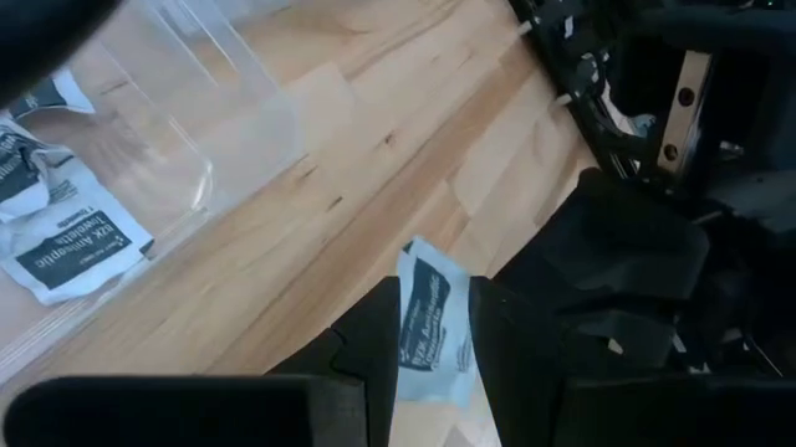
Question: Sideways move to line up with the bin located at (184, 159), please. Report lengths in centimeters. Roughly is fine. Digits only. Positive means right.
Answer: -13

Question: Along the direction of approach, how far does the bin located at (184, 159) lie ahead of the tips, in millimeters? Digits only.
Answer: 121

